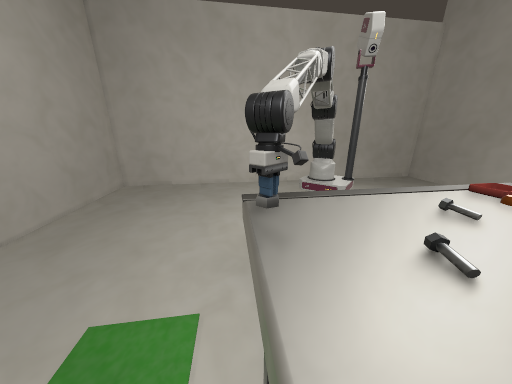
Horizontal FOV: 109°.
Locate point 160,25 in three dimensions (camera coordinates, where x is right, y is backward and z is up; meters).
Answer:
(-1.634, -3.145, 2.850)

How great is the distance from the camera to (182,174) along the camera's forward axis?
3931 mm

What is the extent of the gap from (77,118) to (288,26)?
3.860 m

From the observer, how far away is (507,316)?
19.1cm

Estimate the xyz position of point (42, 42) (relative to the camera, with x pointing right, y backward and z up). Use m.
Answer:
(-2.615, -2.250, 1.831)

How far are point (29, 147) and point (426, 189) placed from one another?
11.334 feet

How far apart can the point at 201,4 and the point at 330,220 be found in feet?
14.418

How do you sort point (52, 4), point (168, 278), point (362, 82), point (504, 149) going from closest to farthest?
point (362, 82) → point (168, 278) → point (52, 4) → point (504, 149)

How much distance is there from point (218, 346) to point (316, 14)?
494.3 centimetres

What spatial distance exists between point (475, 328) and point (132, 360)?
1.250 metres

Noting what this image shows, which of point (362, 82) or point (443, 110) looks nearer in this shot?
point (362, 82)

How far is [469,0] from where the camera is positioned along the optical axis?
338.1 centimetres

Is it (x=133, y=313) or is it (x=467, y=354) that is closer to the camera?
(x=467, y=354)

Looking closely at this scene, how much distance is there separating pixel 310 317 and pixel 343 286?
0.066m

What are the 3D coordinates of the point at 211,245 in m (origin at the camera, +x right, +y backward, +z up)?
(-0.433, -1.786, -0.520)

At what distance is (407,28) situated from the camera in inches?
145.10

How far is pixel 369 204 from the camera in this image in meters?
0.495

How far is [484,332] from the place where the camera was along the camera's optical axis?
176 millimetres

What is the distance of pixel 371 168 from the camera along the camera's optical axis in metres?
4.504

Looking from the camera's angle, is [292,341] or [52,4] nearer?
[292,341]

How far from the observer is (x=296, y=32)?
135.69 inches

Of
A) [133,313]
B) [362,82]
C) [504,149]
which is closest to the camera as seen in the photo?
[133,313]

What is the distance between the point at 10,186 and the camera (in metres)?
1.863
